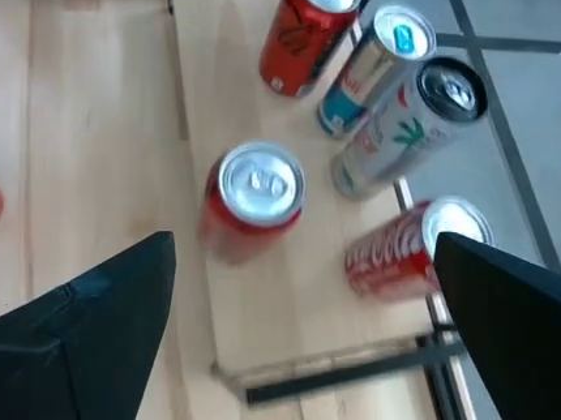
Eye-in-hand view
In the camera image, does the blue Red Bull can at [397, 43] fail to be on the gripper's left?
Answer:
yes
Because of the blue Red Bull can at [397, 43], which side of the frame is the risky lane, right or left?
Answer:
right
